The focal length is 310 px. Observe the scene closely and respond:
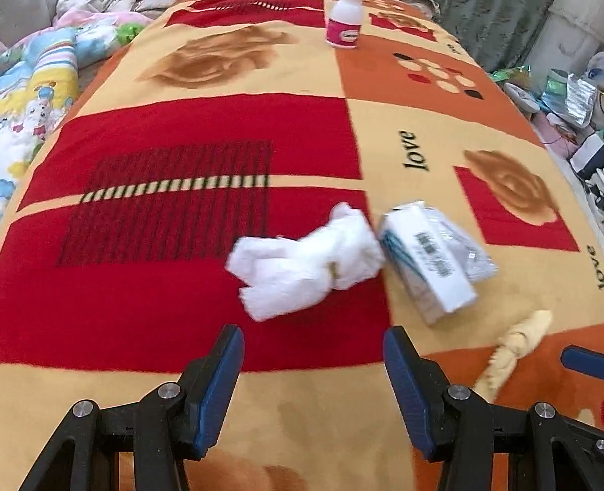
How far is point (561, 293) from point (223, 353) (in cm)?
28.4

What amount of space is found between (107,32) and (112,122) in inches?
26.56

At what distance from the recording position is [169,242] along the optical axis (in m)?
0.187

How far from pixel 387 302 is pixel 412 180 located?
11.7cm

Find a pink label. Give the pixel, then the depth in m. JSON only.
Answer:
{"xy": [343, 34], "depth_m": 0.373}

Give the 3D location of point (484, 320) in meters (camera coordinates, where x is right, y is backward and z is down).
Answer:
(0.127, -0.183, 0.051)

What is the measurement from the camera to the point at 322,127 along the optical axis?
0.880ft

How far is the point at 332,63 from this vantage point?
0.349 meters

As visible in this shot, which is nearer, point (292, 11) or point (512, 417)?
point (512, 417)

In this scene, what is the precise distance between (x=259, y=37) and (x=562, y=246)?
1.544ft

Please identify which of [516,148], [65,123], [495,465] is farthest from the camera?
[516,148]

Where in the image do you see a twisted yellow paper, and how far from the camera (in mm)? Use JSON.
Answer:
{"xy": [517, 348], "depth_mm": 155}

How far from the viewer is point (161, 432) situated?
0.196ft

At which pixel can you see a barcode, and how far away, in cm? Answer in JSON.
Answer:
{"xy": [428, 260], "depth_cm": 16.9}

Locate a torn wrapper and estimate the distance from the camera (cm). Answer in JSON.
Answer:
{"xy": [472, 244], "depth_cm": 17.6}

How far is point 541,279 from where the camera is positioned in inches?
8.24

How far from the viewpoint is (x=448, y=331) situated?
17.6 cm

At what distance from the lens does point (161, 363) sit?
0.481 feet

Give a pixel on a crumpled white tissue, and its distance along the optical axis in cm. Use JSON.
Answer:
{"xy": [305, 265], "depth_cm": 14.5}

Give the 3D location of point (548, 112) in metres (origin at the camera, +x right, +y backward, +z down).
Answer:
(1.573, -1.378, -0.892)

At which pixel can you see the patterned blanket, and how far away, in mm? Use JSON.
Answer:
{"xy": [198, 132], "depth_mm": 247}

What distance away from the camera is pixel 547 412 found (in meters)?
0.057

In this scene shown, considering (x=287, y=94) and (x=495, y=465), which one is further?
(x=287, y=94)
